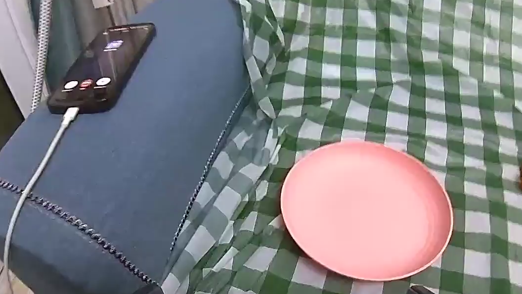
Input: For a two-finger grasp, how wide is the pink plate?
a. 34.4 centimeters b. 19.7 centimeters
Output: b. 19.7 centimeters
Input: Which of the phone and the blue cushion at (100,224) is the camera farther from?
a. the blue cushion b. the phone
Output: b. the phone
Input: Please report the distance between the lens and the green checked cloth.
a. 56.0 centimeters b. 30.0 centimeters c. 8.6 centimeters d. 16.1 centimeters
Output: a. 56.0 centimeters
